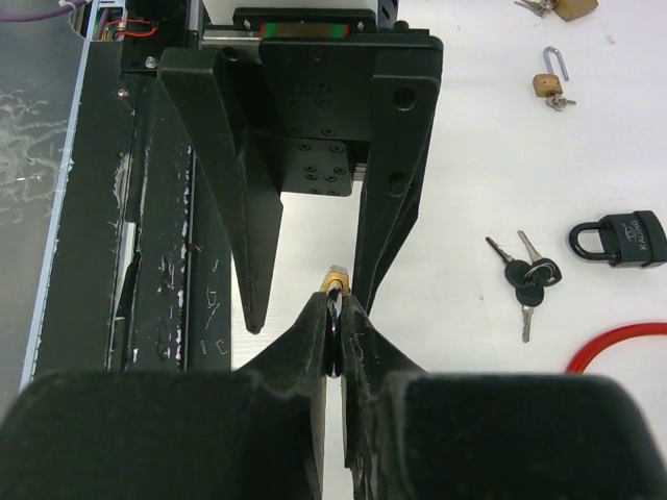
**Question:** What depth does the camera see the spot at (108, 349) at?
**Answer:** about 35.0cm

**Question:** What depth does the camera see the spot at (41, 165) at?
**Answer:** about 40.8cm

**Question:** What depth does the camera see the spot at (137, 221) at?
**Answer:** about 39.6cm

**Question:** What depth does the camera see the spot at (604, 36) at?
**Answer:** about 53.6cm

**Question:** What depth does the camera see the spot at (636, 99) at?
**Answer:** about 49.9cm

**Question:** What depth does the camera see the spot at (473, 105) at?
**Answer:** about 47.8cm

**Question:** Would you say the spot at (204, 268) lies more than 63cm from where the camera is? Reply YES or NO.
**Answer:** NO

